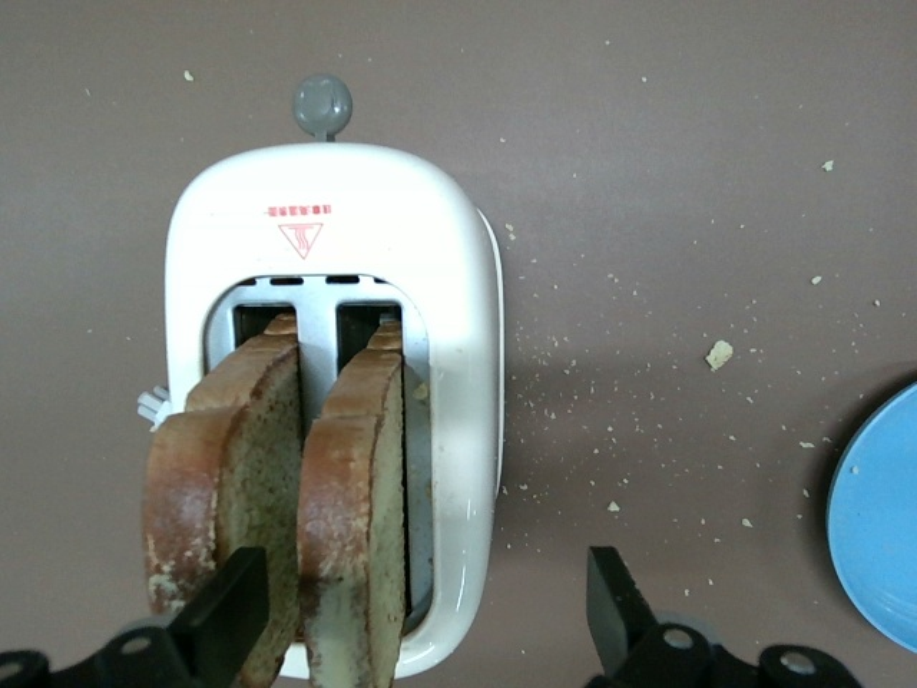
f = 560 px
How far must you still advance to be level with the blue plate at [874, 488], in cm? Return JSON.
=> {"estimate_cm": 18.8}
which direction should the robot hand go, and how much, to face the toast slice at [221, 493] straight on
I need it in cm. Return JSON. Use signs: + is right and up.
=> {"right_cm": -5.5, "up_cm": 2.5}
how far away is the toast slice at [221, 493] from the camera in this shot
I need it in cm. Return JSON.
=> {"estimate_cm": 14.9}
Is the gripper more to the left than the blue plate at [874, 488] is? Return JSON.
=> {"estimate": true}
